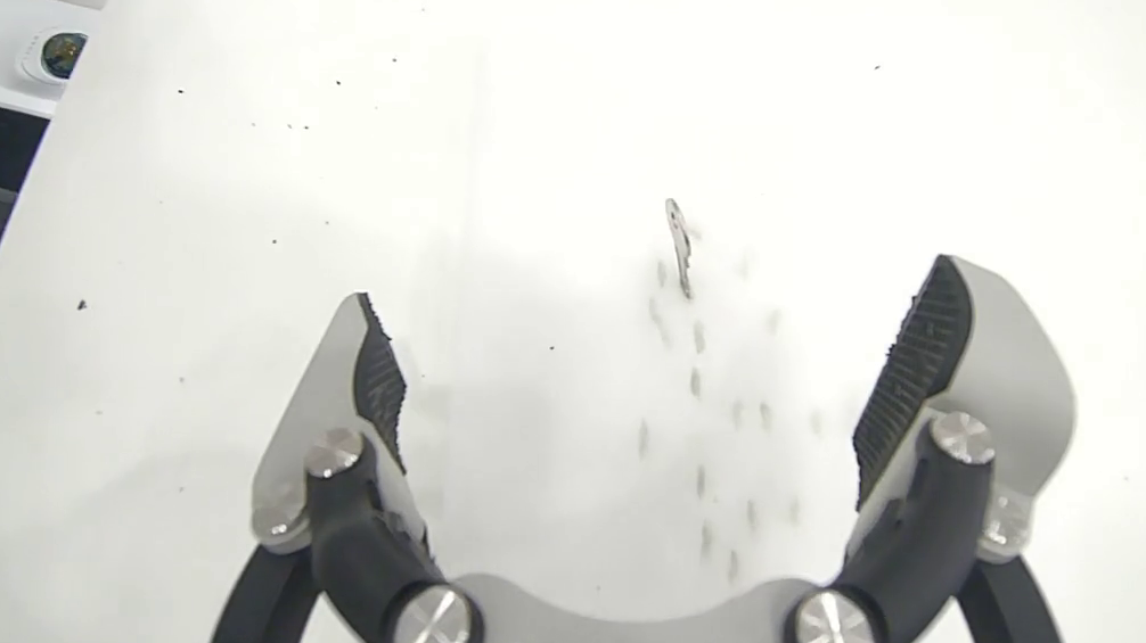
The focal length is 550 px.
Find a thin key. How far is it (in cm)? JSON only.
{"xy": [673, 212], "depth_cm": 18.9}
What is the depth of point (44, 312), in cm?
16.1
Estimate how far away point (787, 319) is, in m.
0.18
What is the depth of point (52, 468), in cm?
14.9
